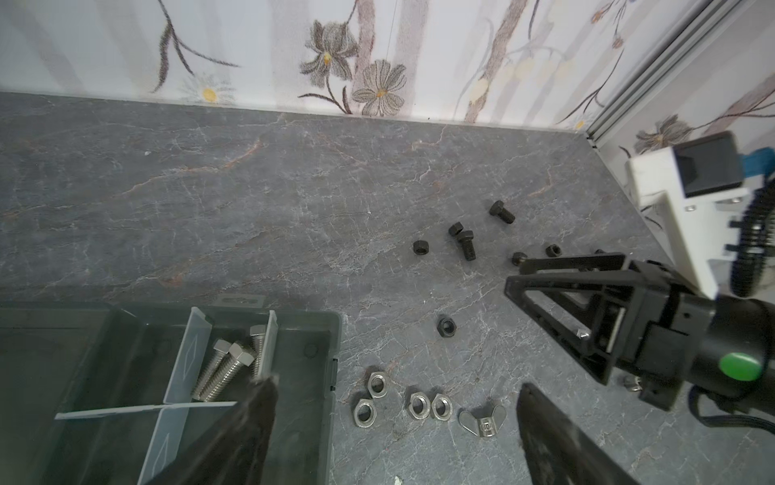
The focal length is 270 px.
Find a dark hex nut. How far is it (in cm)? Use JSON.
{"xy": [421, 248], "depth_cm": 38.2}
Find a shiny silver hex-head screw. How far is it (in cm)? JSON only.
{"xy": [240, 357], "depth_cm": 24.9}
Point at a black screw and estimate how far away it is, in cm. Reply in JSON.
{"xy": [496, 211], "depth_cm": 45.4}
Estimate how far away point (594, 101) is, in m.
0.66
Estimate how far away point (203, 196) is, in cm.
35.2
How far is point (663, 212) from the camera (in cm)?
17.2
